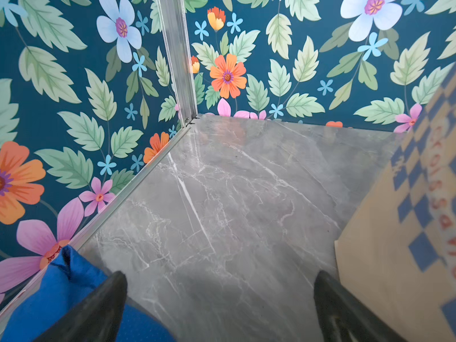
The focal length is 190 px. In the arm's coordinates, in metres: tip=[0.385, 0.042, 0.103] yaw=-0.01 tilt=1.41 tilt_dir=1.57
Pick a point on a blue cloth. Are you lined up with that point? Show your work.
Blue cloth: at (71, 278)
Spot straight below the gripper: below the picture
Gap right in the picture ≈ -0.130 m
Gap up in the picture ≈ 0.038 m
Picture right, in the arm's axes = (cos(yaw), sin(yaw)) = (cos(-0.01), sin(-0.01)) = (1.000, -0.010)
Picture up, in the arm's axes = (-sin(yaw), cos(yaw)) = (0.010, 1.000)
Move = gap right × picture right + gap up × picture up = -0.130 × (1.000, -0.010) + 0.038 × (0.010, 1.000) = (-0.130, 0.039) m
Target = tip + move = (0.385, 0.042) + (-0.130, 0.039) = (0.255, 0.081) m
Distance to move = √((-0.130)² + 0.039²) = 0.136 m
Lined up (within 0.02 m)? 0.136 ≥ 0.02, so no
